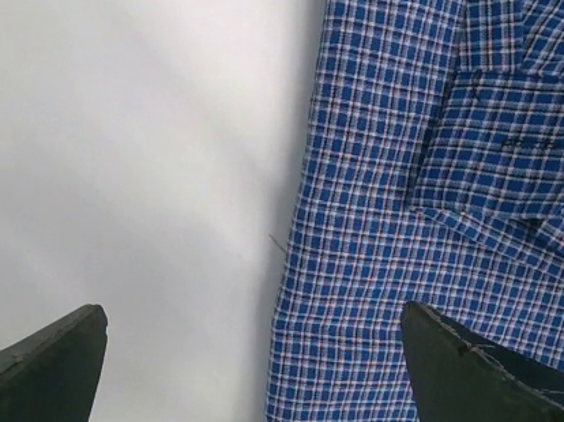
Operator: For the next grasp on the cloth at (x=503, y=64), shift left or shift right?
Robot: right
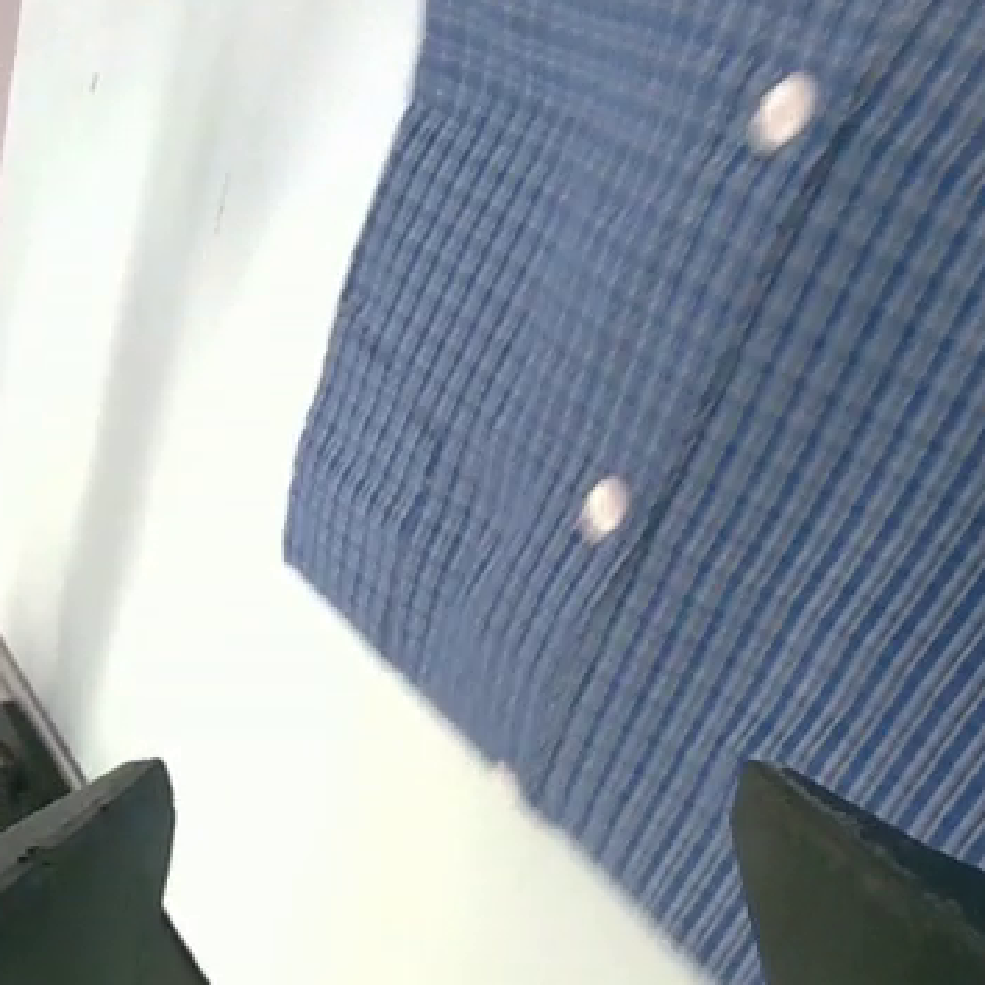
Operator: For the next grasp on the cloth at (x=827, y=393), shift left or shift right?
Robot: right
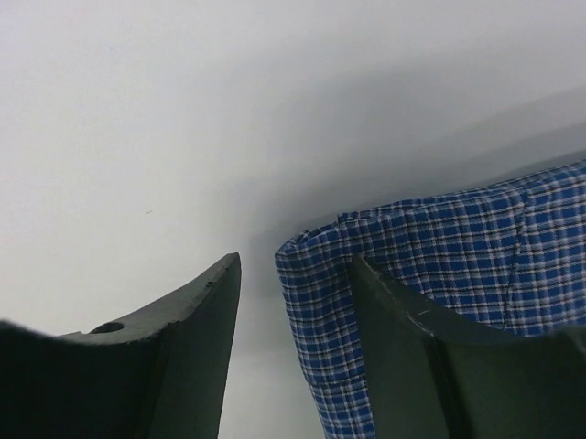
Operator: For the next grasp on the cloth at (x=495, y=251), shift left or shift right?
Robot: right
